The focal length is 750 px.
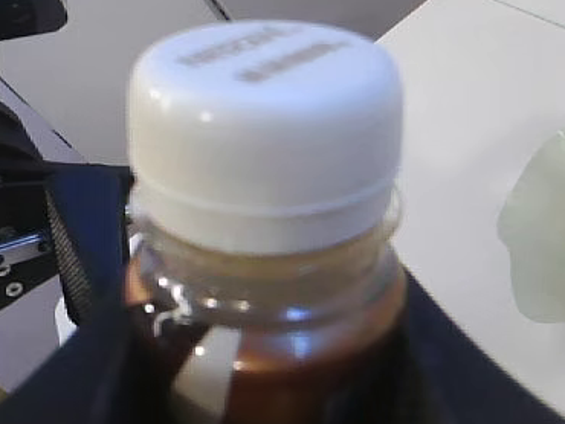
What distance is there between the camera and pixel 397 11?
150.7 cm

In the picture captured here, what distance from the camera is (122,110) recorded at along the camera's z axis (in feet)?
4.802

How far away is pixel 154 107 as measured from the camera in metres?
0.078

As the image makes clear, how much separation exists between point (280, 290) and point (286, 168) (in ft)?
0.049

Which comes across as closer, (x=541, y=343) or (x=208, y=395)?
(x=208, y=395)

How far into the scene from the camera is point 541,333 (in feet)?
1.765

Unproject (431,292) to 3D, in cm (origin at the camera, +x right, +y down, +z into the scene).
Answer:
(11.9, 6.3, 61.5)

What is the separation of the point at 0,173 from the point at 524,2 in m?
0.673

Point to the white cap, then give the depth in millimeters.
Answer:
(267,118), 74 millimeters

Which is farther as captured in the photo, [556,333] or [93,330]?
[556,333]

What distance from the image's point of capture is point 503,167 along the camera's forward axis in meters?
0.657

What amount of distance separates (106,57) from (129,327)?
1364 millimetres

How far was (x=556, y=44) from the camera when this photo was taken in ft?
2.355

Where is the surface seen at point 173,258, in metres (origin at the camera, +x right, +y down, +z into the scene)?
(-0.012, 0.005, 0.085)

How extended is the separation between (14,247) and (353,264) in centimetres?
21.0

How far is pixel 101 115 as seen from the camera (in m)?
1.460

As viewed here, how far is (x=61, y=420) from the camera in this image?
0.256 ft

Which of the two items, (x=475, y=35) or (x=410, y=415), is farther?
(x=475, y=35)
